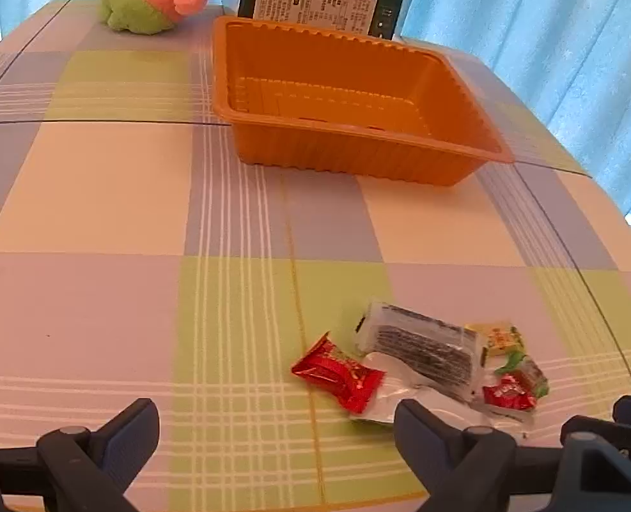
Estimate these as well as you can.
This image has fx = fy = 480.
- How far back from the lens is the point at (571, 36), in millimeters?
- 798 millimeters
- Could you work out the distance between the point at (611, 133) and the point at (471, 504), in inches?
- 44.7 inches
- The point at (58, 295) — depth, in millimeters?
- 267 millimeters
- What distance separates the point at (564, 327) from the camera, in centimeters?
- 36.1 centimeters
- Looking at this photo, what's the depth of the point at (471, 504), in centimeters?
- 6.7 centimeters
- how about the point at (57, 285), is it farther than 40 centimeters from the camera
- Nope
